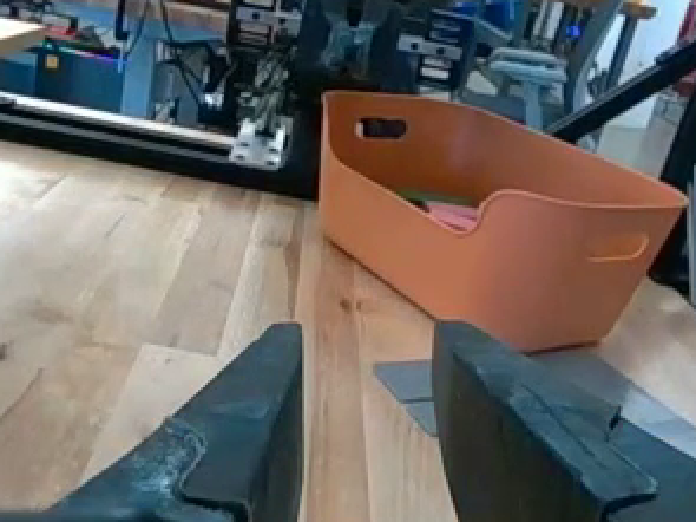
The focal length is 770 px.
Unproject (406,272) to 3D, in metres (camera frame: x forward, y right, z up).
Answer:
(0.572, 0.043, -0.008)

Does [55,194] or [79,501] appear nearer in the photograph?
[79,501]

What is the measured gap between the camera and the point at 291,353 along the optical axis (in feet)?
0.31

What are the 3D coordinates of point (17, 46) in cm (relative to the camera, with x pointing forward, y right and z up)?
(107.8, -48.4, 31.4)

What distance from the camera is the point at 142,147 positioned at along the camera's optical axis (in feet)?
2.46

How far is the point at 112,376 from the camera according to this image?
41.9 centimetres

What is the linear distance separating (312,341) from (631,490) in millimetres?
445

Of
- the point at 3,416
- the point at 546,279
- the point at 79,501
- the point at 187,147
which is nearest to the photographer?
the point at 79,501

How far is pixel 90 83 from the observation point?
2.42 m

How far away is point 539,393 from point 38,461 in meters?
0.32

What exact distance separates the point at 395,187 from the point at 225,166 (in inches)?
6.63

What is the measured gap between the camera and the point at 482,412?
0.283 feet

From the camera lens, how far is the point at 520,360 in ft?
0.31

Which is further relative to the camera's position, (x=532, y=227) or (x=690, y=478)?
(x=532, y=227)

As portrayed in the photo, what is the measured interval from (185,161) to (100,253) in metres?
0.22

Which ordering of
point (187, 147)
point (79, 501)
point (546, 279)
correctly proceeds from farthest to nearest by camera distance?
point (187, 147)
point (546, 279)
point (79, 501)

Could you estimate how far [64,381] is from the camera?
15.93 inches

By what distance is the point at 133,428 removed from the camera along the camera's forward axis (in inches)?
15.08

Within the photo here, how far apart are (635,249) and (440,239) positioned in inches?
5.12

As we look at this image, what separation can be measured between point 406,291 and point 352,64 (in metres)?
0.17

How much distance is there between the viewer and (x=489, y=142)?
0.71 meters

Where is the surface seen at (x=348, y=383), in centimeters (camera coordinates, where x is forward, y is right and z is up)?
(46.7, -0.1, -7.4)
